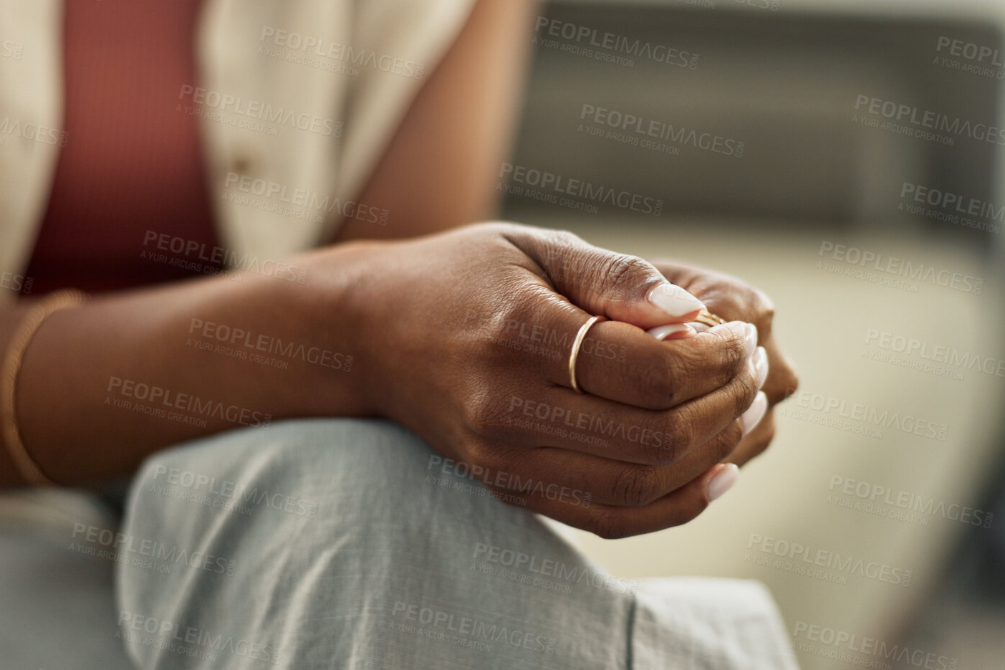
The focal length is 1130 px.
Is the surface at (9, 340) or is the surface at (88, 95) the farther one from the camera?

surface at (88, 95)

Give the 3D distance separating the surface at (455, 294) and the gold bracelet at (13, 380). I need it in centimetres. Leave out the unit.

18.2

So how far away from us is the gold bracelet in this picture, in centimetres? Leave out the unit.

39.6

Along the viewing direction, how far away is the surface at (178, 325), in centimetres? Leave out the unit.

38.8

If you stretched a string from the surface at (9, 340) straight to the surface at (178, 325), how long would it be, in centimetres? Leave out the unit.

6.6

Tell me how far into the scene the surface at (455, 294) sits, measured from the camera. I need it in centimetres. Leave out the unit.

32.4

